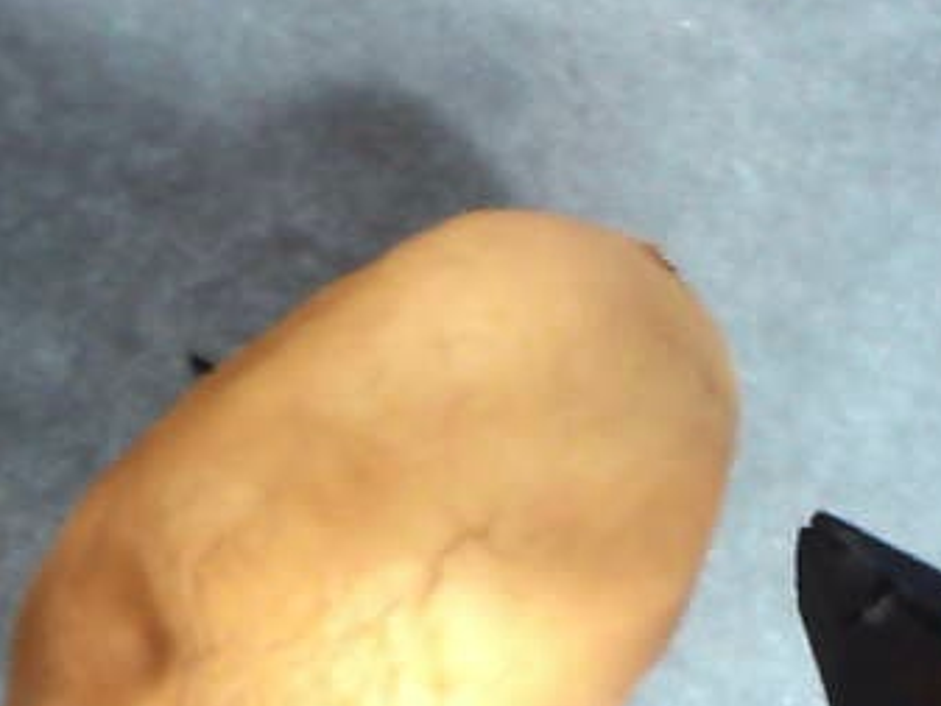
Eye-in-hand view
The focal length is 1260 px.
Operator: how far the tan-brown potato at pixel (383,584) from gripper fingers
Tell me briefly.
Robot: The separation between the fingertips and the tan-brown potato at pixel (383,584) measures 0.6 in.
